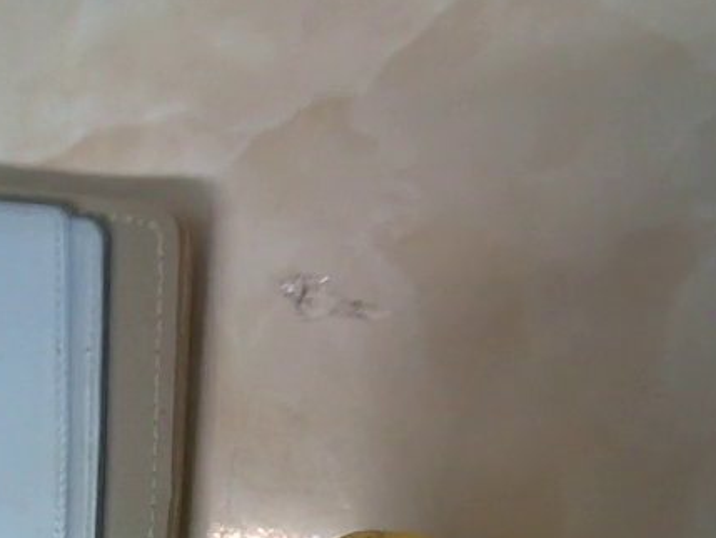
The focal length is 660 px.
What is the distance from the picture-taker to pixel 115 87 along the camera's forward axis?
0.370 feet

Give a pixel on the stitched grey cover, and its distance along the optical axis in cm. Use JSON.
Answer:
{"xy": [139, 413], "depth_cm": 10.5}

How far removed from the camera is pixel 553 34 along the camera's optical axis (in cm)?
9.1

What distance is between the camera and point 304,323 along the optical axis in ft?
0.342

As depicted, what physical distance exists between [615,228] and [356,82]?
43mm

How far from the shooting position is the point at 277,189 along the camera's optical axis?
0.105m

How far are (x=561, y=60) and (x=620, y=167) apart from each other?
0.055ft

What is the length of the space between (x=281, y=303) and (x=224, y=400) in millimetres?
19

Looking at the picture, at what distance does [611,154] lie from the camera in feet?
0.293

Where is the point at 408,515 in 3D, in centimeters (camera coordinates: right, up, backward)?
(0.8, -3.9, -10.0)

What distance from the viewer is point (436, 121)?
3.80 inches

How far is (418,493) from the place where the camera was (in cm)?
9.9

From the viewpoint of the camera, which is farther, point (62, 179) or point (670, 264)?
point (62, 179)

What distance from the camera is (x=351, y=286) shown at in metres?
0.102

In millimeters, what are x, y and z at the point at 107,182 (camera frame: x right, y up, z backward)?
(-42, 14, -114)

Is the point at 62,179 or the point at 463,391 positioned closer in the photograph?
the point at 463,391

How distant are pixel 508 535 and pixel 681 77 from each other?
0.069 metres
